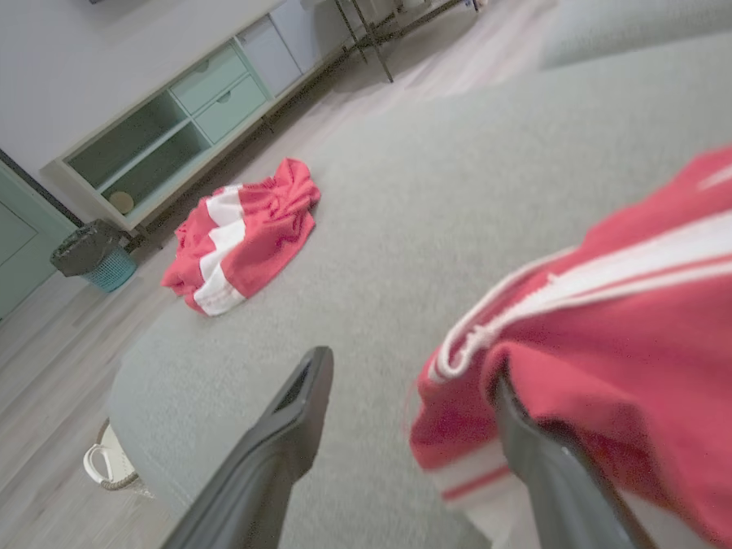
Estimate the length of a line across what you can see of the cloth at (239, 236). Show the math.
True span: about 19.9 cm
Edges: (184, 296), (305, 166)
Apparent span = sqrt((305 - 184)^2 + (296 - 166)^2) = 178 px
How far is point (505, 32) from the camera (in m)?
1.687
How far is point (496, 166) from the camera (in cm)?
28.6
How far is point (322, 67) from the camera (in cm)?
227.9
